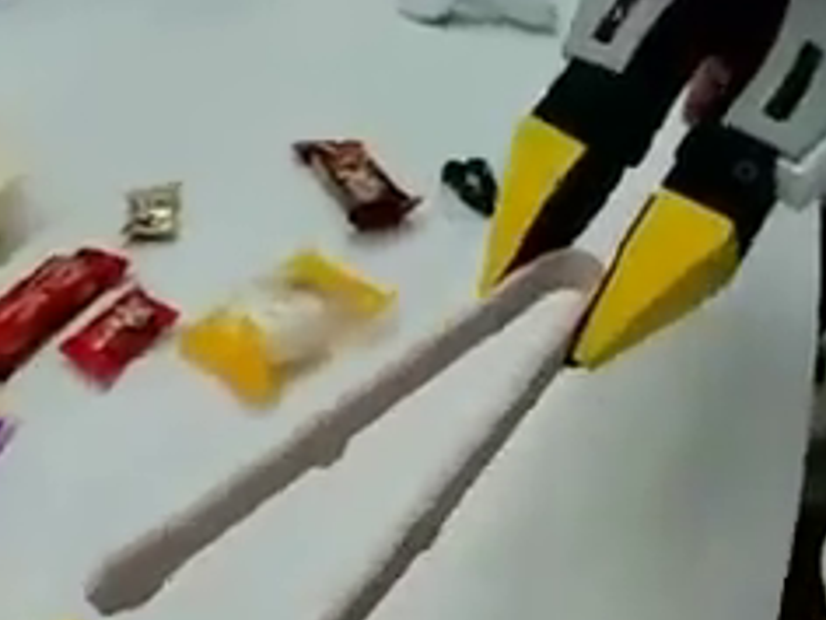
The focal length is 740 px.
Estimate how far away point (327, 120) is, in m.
0.423
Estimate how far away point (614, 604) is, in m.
0.204
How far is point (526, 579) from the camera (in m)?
0.212
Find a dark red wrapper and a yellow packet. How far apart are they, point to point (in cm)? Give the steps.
Dark red wrapper: pixel (5, 334), depth ≈ 27.8 cm
Yellow packet: pixel (302, 310), depth ≈ 27.3 cm
Gap across the image ≈ 12.4 cm
Depth gap = 27.8 - 27.3 = 0.5 cm
Straight-line distance = sqrt(gap across the image^2 + depth gap^2) = sqrt(12.4^2 + 0.5^2) = 12.4 cm
